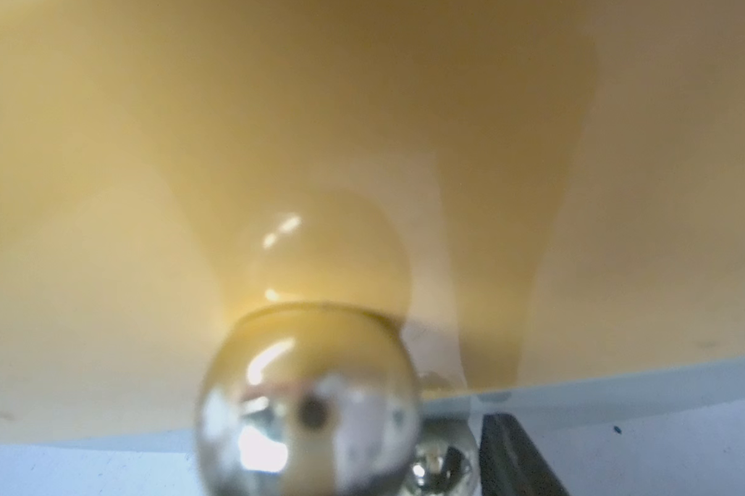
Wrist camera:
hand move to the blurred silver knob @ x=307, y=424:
left: 1cm, then up: 4cm, then back: 2cm
